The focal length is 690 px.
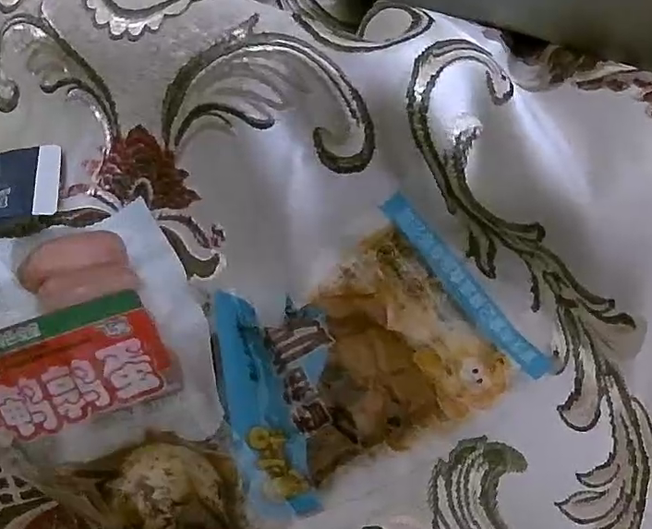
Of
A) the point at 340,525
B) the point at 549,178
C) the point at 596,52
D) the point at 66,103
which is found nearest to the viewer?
the point at 340,525

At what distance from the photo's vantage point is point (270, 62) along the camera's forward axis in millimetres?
190

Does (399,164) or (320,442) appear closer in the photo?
(320,442)

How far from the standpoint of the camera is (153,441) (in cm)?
16.6

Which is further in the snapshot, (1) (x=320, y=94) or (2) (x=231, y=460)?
(1) (x=320, y=94)

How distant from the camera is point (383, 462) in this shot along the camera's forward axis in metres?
0.175

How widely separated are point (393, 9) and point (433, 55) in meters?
0.043

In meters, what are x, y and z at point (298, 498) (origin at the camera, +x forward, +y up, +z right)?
(0.165, -0.058, -0.006)

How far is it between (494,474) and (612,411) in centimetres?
4.5

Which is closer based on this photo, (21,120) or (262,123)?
(262,123)

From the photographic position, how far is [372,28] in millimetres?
205

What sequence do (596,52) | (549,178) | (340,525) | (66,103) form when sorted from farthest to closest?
(66,103) → (596,52) → (549,178) → (340,525)

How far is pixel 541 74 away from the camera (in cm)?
21.8

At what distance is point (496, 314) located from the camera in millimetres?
201

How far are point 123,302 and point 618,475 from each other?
0.489ft

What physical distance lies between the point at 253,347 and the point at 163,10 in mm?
107

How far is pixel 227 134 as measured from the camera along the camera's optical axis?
20.6 centimetres

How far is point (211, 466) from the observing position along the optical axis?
6.15 inches

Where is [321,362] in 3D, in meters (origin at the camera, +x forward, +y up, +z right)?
(0.185, -0.026, -0.001)

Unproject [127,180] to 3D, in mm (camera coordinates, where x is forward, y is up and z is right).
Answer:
(229, 30, -67)

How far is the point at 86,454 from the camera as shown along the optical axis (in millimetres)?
163

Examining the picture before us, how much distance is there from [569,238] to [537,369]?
39 mm

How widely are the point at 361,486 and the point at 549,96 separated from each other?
0.125 metres
